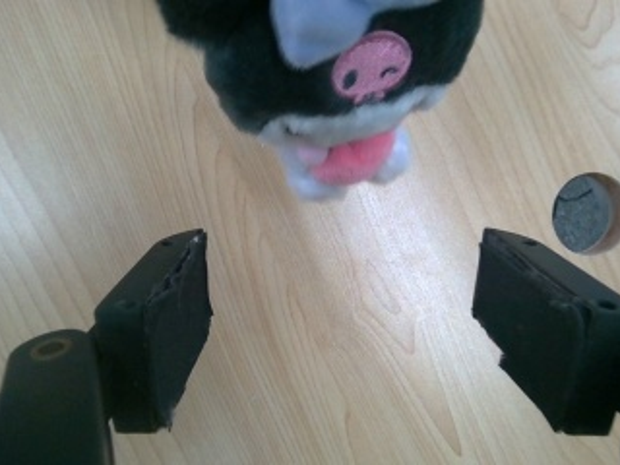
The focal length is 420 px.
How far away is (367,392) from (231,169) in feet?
0.500

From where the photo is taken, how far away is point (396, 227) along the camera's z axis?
24.6cm

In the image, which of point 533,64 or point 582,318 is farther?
point 533,64

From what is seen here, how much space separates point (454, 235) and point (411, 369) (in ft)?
0.273

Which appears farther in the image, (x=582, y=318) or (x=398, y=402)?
(x=398, y=402)

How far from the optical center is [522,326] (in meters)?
0.084

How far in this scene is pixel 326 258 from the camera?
9.59 inches

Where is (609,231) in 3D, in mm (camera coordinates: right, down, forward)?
(186, -1, 262)

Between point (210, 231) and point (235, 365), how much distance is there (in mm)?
79

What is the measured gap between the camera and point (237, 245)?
24.0 centimetres

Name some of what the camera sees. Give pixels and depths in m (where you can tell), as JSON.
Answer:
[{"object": "plush toy", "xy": [332, 47]}, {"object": "grey cap", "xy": [589, 216], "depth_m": 0.262}]

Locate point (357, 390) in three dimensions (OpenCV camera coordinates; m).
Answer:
(0.028, 0.094, 0.249)

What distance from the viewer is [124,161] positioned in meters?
0.233

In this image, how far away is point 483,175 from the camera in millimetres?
247

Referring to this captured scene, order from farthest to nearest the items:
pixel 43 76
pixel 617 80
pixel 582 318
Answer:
pixel 617 80, pixel 43 76, pixel 582 318

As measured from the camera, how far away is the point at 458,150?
0.246 metres

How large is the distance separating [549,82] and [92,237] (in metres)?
0.279

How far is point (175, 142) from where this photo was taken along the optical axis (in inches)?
9.22
